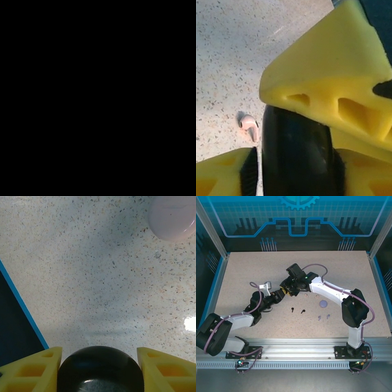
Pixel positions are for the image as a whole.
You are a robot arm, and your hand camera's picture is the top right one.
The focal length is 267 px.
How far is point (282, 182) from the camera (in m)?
0.070
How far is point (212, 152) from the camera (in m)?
0.238
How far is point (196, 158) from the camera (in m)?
0.223
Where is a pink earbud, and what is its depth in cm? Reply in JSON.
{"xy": [249, 125], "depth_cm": 27.9}
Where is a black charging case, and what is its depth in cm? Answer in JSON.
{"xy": [296, 167], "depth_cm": 7.0}
